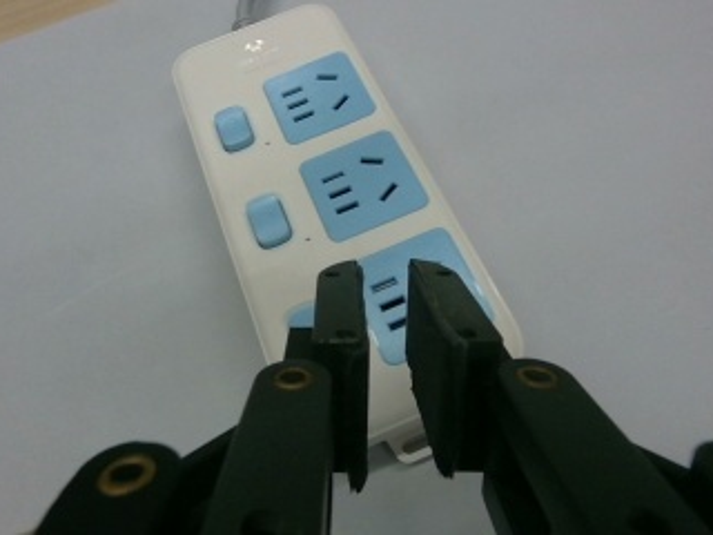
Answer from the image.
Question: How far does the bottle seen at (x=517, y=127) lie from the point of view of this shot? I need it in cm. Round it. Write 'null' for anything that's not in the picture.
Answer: null

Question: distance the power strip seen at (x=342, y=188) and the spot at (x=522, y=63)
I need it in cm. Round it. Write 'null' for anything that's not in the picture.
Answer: Best guess: 11 cm.

